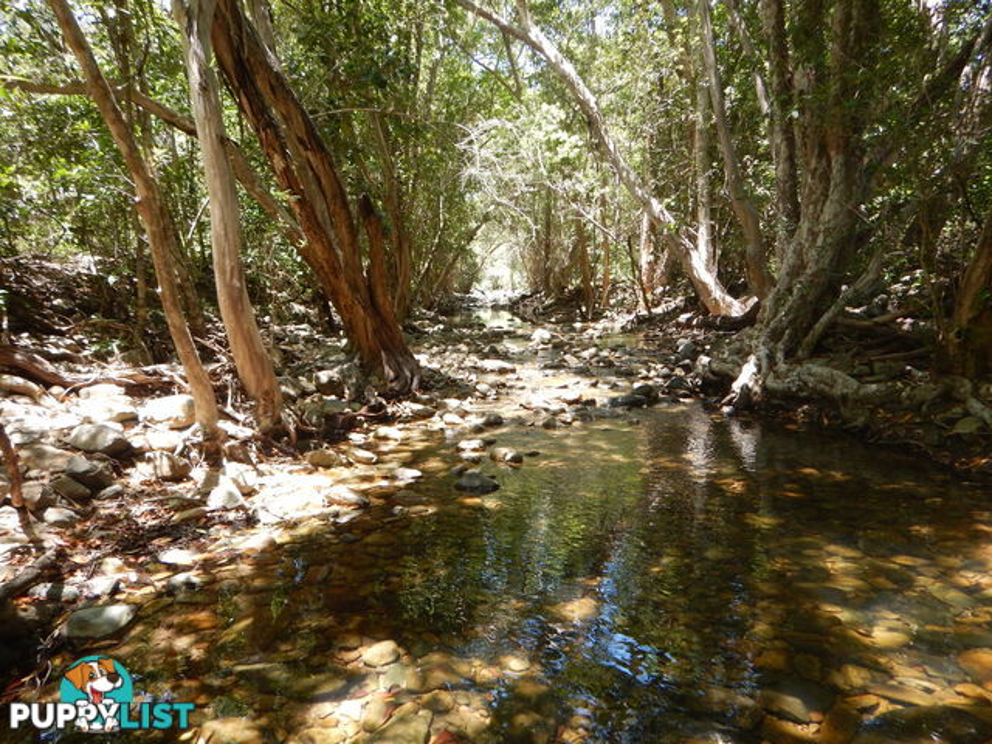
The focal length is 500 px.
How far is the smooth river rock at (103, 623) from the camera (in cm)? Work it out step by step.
Edges: (61, 628), (135, 615)
True span ≈ 36.8 cm
Span in pixels = √((135 - 61)² + (628 - 615)²) = 75 px
Depth = focal length · true span / span in pixels = 500 · 36.8 / 75 = 245.3 cm
